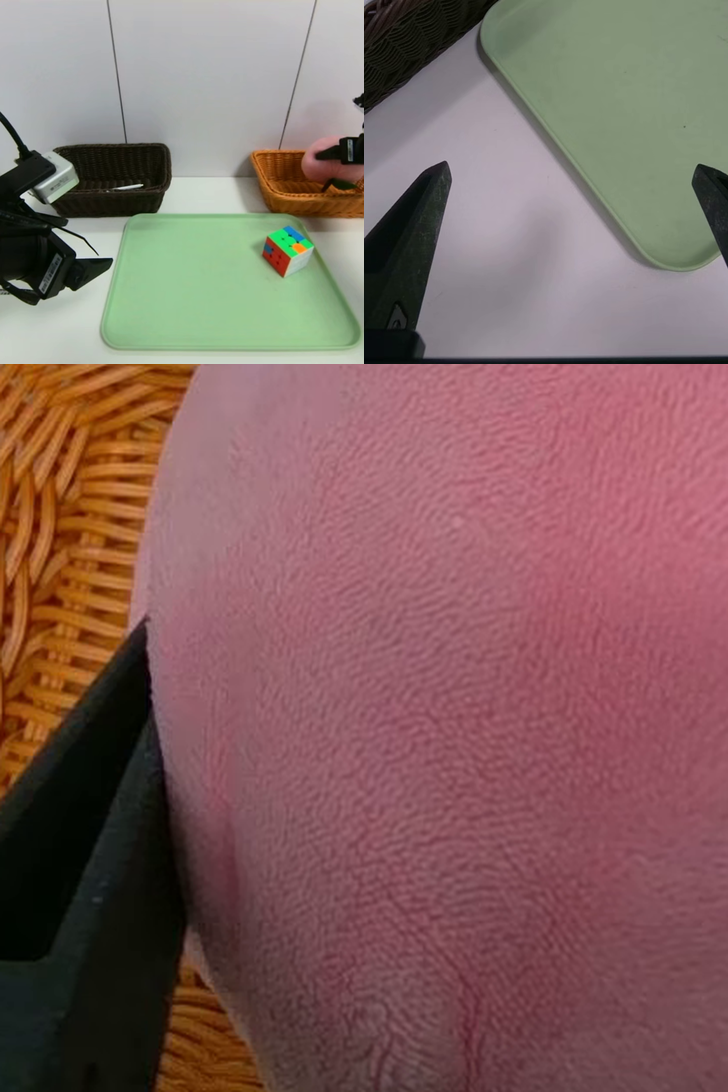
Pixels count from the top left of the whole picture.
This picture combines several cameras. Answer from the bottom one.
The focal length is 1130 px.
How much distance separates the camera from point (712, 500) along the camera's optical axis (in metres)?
0.067

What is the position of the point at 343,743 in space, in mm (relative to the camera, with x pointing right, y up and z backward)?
(-1, -1, -77)

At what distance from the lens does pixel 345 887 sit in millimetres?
78

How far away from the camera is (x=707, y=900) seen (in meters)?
0.068

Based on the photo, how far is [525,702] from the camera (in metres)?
0.071

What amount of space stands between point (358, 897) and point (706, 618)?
0.030 metres

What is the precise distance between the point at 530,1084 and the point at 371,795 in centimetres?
2.1

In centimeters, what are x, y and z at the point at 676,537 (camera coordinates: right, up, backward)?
(1.9, 1.2, -6.8)

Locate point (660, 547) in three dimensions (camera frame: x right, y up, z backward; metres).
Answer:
(0.018, 0.011, -0.068)

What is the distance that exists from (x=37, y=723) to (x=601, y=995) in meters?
0.203

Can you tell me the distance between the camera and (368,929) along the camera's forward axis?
0.077 m

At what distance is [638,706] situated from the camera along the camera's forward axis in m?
0.068

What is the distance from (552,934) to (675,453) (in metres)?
0.031

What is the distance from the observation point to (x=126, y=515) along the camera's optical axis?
0.257 m

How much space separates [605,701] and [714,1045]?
0.075 feet

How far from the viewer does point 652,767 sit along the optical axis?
0.225ft

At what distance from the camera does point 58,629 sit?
0.259 meters
